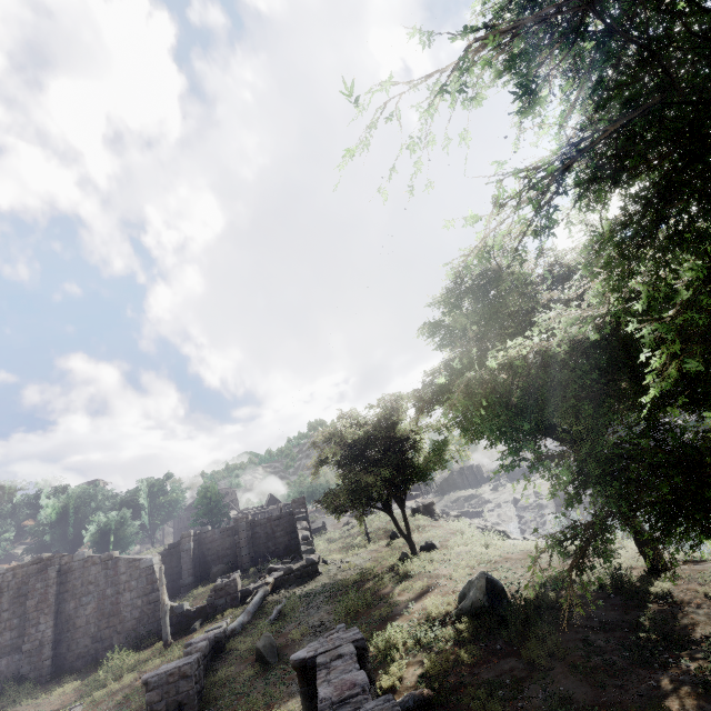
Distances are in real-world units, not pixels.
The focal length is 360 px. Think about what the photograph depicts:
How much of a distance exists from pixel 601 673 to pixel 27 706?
74.7 ft

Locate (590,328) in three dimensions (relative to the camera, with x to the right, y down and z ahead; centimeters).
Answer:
(261, -30, 395)

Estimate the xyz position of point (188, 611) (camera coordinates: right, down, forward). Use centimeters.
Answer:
(-942, 1443, 2003)

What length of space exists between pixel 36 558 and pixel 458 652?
23.8 meters

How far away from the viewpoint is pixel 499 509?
58344 millimetres

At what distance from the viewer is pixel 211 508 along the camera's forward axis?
45969 millimetres

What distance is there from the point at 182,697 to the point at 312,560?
11.4m

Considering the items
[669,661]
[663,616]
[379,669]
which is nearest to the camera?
[669,661]

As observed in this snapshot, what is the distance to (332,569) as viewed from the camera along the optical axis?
72.0ft

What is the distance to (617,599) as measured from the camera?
395 inches

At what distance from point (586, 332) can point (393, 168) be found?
3313 mm

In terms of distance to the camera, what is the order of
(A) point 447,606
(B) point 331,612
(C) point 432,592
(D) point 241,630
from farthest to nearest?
(D) point 241,630, (B) point 331,612, (C) point 432,592, (A) point 447,606

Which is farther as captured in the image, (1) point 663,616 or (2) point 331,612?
(2) point 331,612

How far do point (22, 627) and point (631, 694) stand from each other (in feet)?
89.2

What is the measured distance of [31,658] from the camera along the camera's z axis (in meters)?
18.1

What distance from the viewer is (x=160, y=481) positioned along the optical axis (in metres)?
61.1

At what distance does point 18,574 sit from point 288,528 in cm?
1727

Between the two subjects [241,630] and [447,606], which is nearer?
[447,606]

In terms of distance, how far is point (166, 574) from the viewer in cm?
2836

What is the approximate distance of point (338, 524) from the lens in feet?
160

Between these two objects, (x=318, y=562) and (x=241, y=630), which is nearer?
(x=241, y=630)

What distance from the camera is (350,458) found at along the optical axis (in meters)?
20.8

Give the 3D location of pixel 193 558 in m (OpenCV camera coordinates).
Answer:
(-13.04, 16.36, 28.69)
